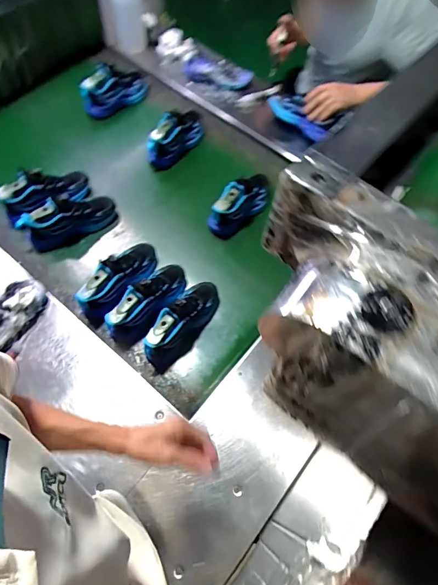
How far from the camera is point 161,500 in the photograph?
0.752 metres

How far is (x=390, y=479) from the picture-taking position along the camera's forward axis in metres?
0.340

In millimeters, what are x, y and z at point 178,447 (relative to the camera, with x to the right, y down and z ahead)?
(-57, 217, 521)

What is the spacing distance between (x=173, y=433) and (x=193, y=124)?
1051 mm

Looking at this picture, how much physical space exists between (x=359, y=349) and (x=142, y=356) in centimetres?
77.0

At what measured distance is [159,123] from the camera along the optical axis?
1.200 metres

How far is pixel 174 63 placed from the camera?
158.1 centimetres

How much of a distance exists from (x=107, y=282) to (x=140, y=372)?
0.755 ft

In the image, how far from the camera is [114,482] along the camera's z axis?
0.765 meters

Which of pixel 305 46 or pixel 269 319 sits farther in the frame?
pixel 305 46

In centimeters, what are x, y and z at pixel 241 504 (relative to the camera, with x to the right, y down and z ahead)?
(4.6, 43.3, 75.6)

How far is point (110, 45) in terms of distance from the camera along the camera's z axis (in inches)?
67.48

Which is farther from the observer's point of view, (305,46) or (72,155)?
(305,46)

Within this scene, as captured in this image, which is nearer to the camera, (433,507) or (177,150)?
(433,507)

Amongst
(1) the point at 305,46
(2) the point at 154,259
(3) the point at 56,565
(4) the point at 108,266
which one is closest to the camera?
(3) the point at 56,565

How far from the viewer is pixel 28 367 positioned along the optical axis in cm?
84.7

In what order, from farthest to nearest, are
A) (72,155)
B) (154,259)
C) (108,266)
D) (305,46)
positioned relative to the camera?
(305,46) → (72,155) → (154,259) → (108,266)

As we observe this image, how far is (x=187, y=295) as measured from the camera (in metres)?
0.927

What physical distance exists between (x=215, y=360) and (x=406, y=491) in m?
0.615

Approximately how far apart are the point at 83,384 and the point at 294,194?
75.5 centimetres

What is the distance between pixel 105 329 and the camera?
0.929 m

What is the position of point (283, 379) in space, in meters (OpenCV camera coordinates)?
(0.059, 0.079, 0.336)

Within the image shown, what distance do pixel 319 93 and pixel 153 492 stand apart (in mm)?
1233
